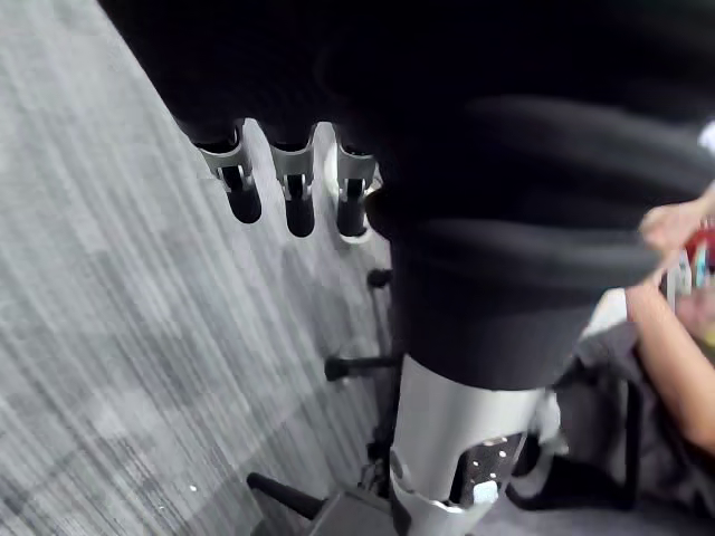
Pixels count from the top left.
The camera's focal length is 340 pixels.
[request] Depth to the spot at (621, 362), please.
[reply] 60.0 centimeters.
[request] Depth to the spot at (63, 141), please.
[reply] 49.1 centimeters.
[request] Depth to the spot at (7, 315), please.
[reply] 44.8 centimeters.
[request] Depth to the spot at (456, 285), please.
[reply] 6.6 centimeters.
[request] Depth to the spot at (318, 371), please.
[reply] 86.3 centimeters.
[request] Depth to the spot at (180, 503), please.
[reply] 61.5 centimeters.
